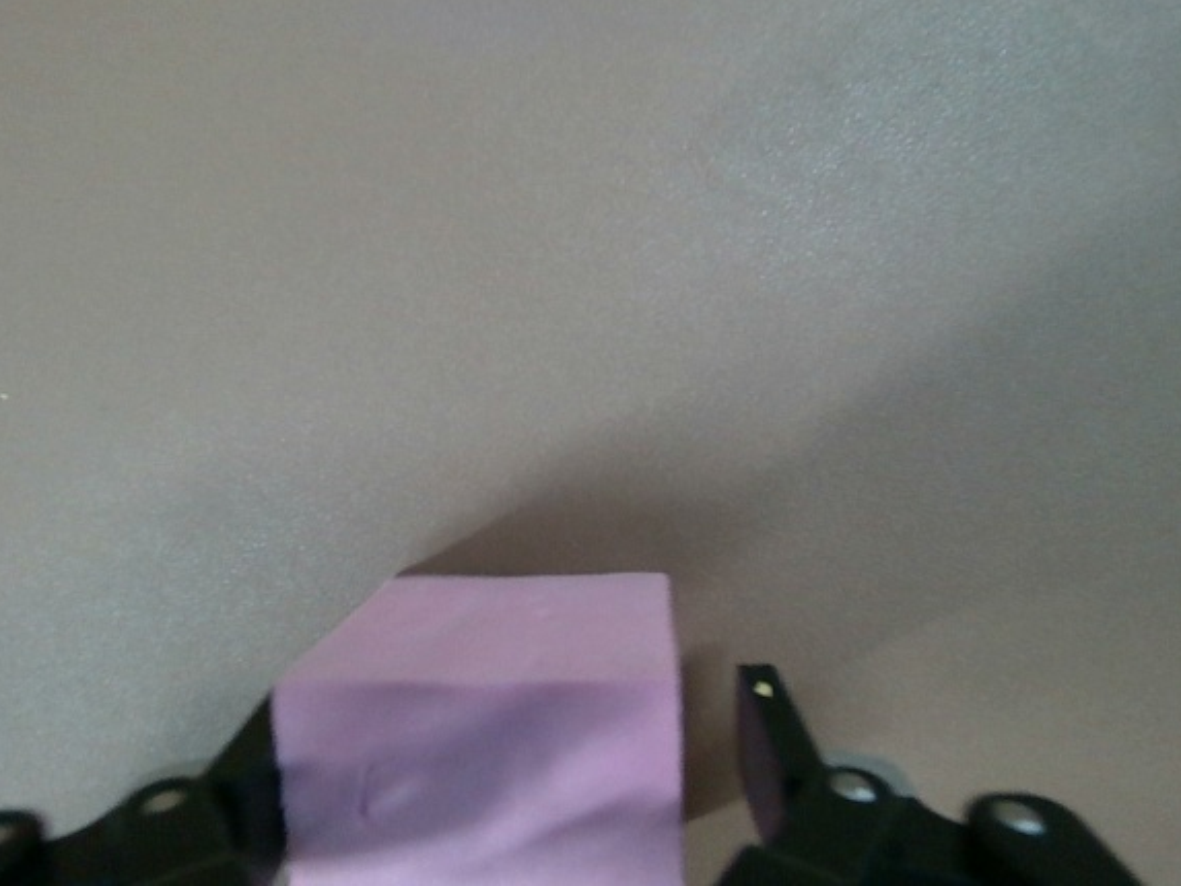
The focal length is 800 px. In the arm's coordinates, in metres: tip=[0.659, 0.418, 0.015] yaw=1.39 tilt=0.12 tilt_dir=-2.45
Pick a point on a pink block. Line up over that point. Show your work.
Pink block: pixel (479, 732)
Where the gripper would land: (533, 684)
Error right in the image ≈ -0.002 m
Error up in the image ≈ 0.011 m, after correcting for the viewing angle (in raw pixels, the point is below the landing spot)
Image right, in the arm's axes = (cos(yaw), sin(yaw)) = (cos(1.39), sin(1.39)) = (0.180, 0.984)
Image up, in the arm's axes = (-sin(yaw), cos(yaw)) = (-0.984, 0.180)
Move = error right · image right + error up · image up = -0.002 · (0.180, 0.984) + 0.011 · (-0.984, 0.180) = (-0.011, 0.000) m
New position = tip + move = (0.659, 0.418) + (-0.011, 0.000) = (0.648, 0.418) m
Length of the move = √((-0.011)² + 0.000²) = 0.011 m
Lined up to begin with (within 0.02 m)? 0.011 < 0.02, so yes
